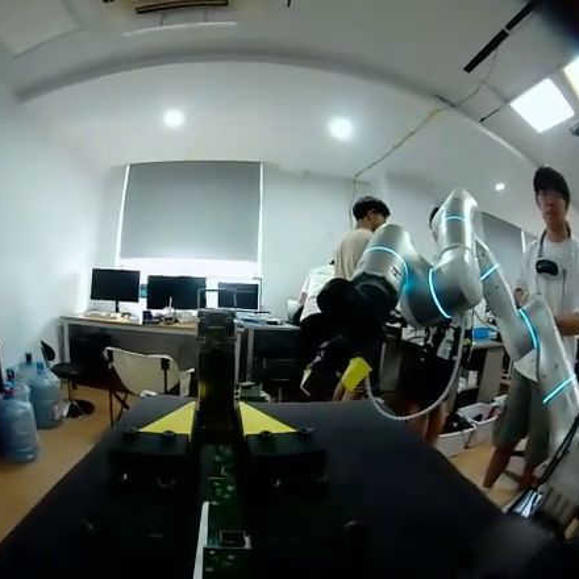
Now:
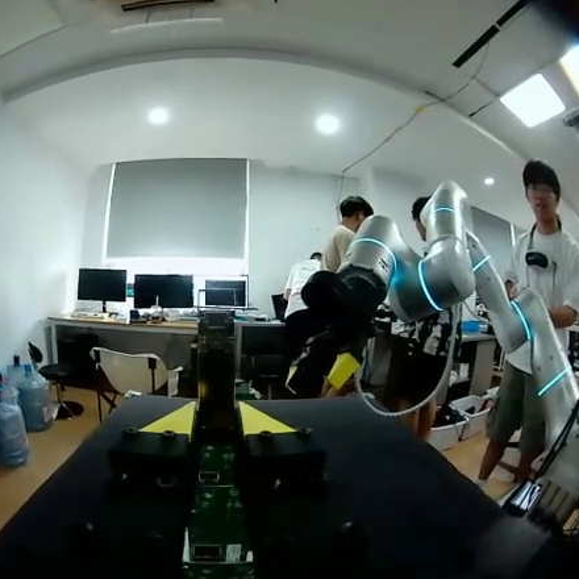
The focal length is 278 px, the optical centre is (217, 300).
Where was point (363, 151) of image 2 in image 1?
[376, 156]
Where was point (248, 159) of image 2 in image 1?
[261, 163]
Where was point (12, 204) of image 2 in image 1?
[27, 204]
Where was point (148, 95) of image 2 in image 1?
[162, 97]
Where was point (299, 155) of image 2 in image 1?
[312, 159]
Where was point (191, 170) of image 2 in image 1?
[205, 173]
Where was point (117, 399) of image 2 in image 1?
[129, 399]
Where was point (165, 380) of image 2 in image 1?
[177, 381]
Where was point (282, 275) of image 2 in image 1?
[296, 279]
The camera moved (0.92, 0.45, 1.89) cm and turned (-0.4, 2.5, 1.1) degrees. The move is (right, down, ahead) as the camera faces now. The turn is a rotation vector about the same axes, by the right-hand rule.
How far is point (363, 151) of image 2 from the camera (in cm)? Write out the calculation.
Same point in image 1: (376, 156)
Lens distortion: too large to triangulate
Depth ≈ 242.8 cm
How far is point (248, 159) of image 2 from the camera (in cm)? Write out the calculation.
Same point in image 1: (261, 163)
Lens distortion: too large to triangulate
Depth ≈ 291.7 cm
